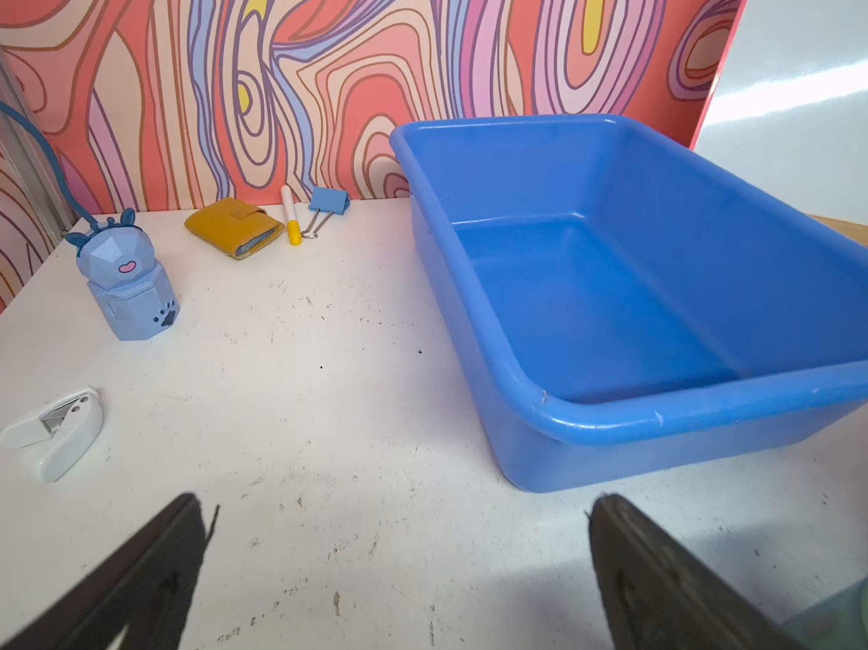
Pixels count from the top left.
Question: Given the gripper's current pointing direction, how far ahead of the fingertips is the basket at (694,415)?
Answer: 3.2 in

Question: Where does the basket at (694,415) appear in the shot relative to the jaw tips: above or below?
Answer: Above

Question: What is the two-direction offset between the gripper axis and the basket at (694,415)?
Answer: Right: 5.5 in / down: 1.9 in

